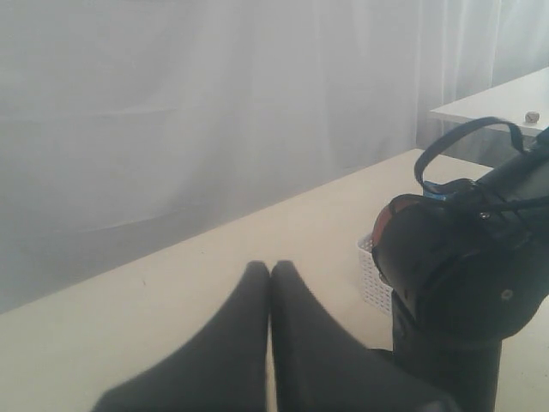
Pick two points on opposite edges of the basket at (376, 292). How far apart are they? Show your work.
True size ≈ 10.1 cm
Edges: (358, 242), (384, 312)
Size in pixels = √((384 − 358)² + (312 − 242)²) = 75 px
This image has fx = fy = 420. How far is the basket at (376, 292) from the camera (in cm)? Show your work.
Depth = focal length × true size / size in pixels = 420 × 10.1 / 75 = 56.6 cm
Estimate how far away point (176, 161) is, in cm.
102.8
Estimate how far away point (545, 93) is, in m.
1.589
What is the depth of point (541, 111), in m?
1.394
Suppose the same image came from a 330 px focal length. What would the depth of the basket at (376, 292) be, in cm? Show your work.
Depth = focal length × true size / size in pixels = 330 × 10.1 / 75 = 44.4 cm
